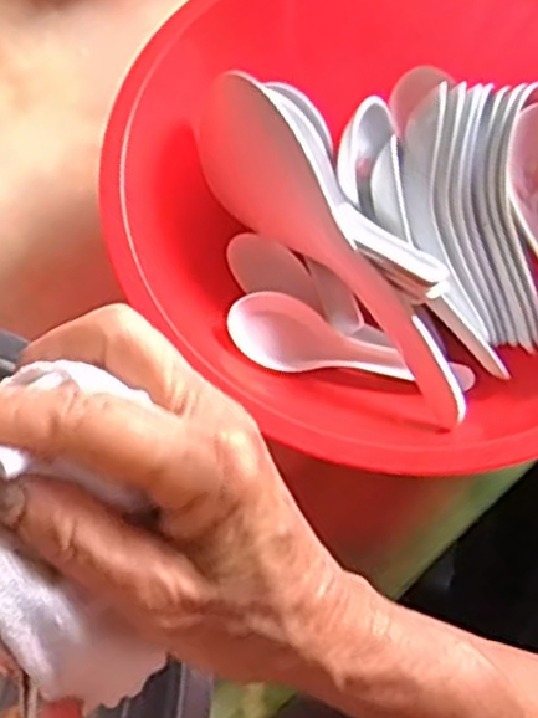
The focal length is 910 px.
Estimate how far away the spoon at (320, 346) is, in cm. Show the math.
Edge pixels: (233, 302), (411, 380)
Real size parallel to the image plane ≈ 8.8 cm
Size in the image = √((411 − 233)² + (380 − 302)²) = 194 px
Depth = focal length × real size ÷ size in the image = 910 × 8.8 ÷ 194 = 41.3 cm
